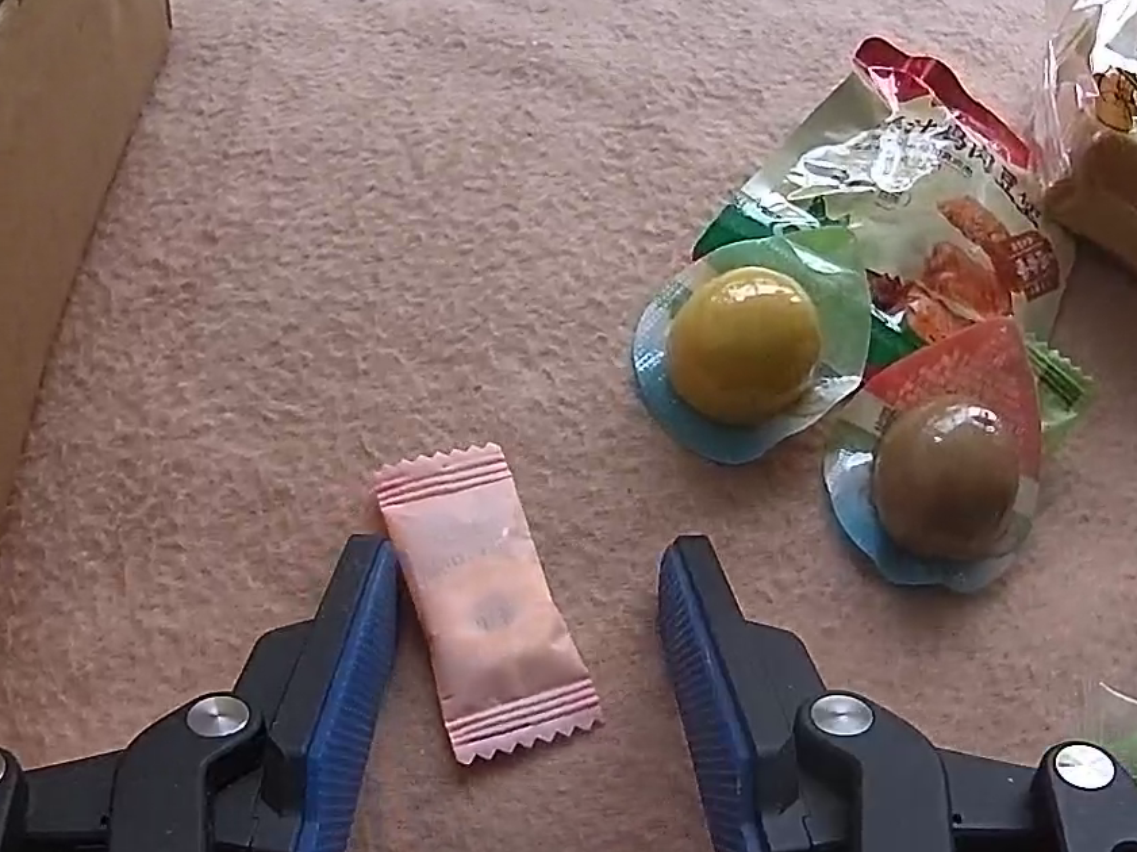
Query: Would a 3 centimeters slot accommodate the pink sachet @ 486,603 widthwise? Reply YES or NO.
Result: YES
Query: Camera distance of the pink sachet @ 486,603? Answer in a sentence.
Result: In this image, the depth of the pink sachet @ 486,603 is roughly 0.116 meters.
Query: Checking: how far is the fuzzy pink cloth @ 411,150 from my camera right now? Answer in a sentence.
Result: The camera sees the fuzzy pink cloth @ 411,150 at a depth of 0.172 meters.
